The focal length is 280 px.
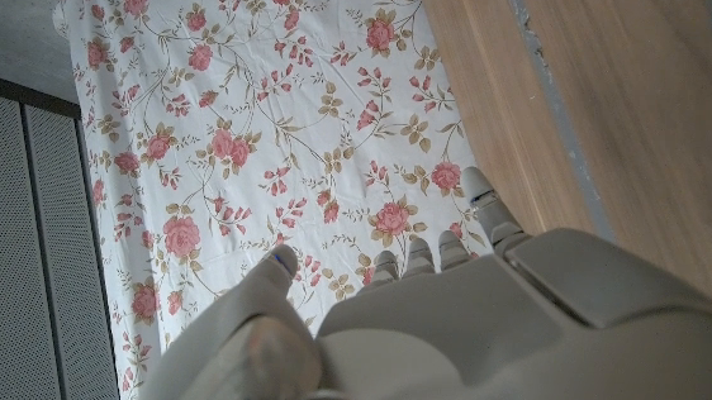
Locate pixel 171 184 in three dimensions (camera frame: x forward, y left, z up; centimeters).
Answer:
(59.8, 39.5, 3.0)

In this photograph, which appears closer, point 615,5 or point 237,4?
point 615,5

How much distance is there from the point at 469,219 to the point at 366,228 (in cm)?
17.6

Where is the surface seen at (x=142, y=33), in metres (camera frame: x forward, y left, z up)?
(0.669, 0.505, 0.361)

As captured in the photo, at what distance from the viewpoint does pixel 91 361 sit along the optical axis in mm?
1018

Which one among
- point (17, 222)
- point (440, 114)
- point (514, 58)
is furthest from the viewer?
point (17, 222)

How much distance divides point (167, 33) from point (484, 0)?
2.258ft

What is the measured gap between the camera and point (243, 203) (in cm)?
56.4

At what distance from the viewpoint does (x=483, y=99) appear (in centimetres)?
38.6

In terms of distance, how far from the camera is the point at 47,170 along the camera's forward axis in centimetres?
108.4

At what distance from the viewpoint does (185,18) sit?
2.139 ft

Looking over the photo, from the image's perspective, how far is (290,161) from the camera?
0.555m

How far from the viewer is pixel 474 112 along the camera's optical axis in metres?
0.427

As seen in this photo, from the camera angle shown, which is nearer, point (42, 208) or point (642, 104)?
point (642, 104)

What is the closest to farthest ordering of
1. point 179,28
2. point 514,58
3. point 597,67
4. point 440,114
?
point 597,67 → point 514,58 → point 440,114 → point 179,28

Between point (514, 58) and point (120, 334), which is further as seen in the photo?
point (120, 334)

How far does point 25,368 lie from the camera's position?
0.879 meters

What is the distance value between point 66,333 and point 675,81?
154.8 centimetres

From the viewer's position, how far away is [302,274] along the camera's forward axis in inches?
20.53

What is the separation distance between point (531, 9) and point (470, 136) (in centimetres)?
24.6

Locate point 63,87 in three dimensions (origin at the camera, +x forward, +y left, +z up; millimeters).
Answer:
(1169, 1219, 429)

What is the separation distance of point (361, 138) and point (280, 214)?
0.206m

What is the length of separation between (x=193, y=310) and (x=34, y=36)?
3.789 feet
